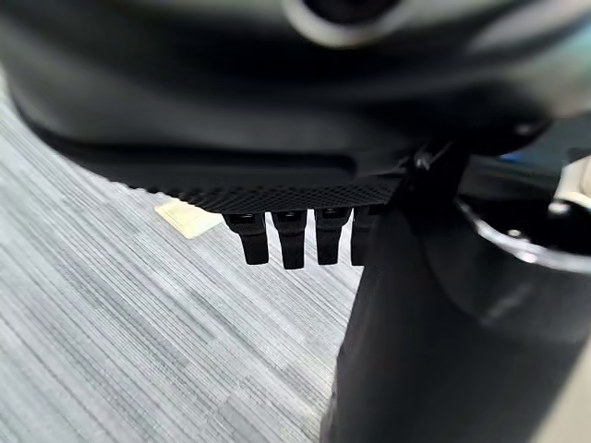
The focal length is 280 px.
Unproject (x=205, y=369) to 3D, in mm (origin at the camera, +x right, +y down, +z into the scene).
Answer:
(-228, 302, 617)

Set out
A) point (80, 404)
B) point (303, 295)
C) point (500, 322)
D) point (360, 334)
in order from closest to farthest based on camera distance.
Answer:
1. point (500, 322)
2. point (360, 334)
3. point (80, 404)
4. point (303, 295)

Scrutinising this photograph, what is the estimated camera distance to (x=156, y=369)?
585 mm

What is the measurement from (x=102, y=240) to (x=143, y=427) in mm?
431

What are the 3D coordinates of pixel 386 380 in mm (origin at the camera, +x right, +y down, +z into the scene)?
(20, 38, 72)

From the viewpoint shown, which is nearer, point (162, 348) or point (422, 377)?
point (422, 377)

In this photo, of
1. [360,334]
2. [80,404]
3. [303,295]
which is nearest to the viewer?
[360,334]

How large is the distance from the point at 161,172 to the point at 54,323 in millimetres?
720

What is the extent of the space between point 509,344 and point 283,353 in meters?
0.673

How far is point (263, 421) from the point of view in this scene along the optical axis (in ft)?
1.840

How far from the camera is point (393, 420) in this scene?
73 millimetres

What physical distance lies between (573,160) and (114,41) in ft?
0.268

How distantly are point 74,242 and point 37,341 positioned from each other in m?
0.233

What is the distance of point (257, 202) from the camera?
0.087 m

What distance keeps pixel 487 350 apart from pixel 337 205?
0.164ft

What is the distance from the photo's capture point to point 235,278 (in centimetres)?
74.7

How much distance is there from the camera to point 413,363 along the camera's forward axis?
0.065 meters

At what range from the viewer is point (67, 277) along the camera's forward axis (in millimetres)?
622

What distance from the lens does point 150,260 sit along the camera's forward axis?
2.296ft

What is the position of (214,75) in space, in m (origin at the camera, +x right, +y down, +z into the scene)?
(-0.015, -0.026, 0.046)

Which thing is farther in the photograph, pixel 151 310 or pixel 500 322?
pixel 151 310

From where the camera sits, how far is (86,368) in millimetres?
541

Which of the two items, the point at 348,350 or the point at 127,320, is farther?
the point at 127,320
